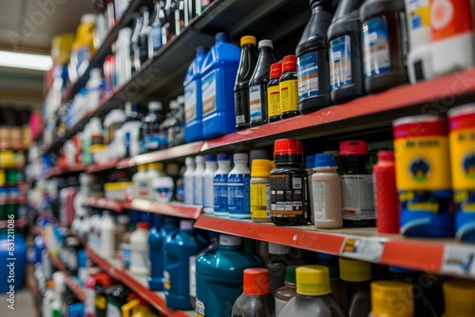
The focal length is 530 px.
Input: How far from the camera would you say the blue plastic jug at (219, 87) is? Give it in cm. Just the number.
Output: 140.3
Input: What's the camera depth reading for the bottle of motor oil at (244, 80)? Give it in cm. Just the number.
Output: 133.5
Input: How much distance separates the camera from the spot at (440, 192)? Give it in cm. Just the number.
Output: 85.7
